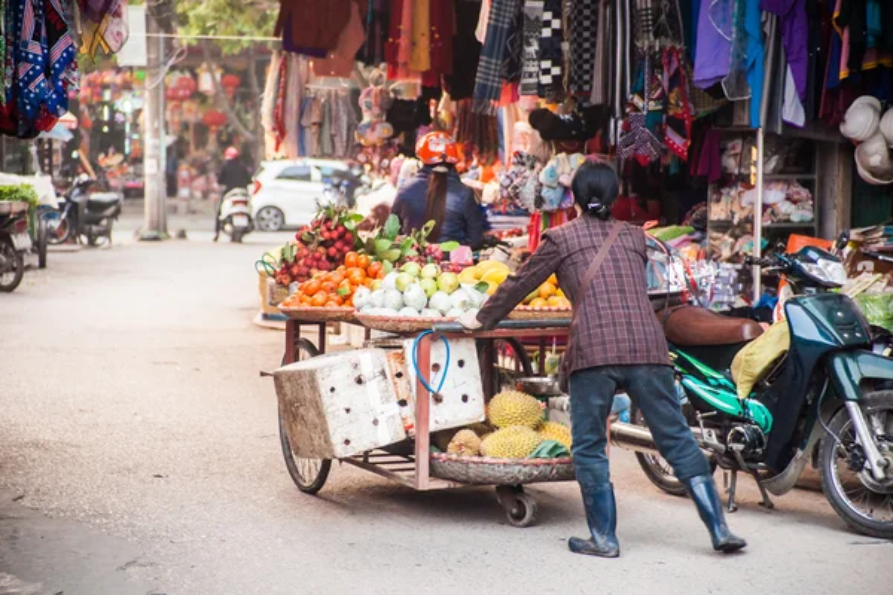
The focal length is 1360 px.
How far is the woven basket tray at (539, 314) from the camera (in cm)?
672.3
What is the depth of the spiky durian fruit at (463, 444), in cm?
657.0
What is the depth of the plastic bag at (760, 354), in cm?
674.6
